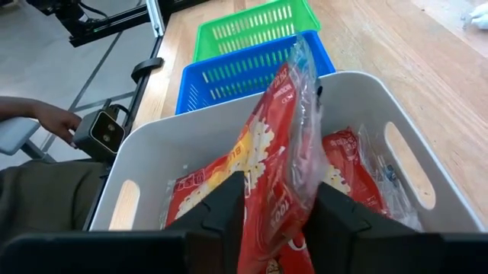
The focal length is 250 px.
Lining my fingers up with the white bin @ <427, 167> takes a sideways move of 0.08m right.
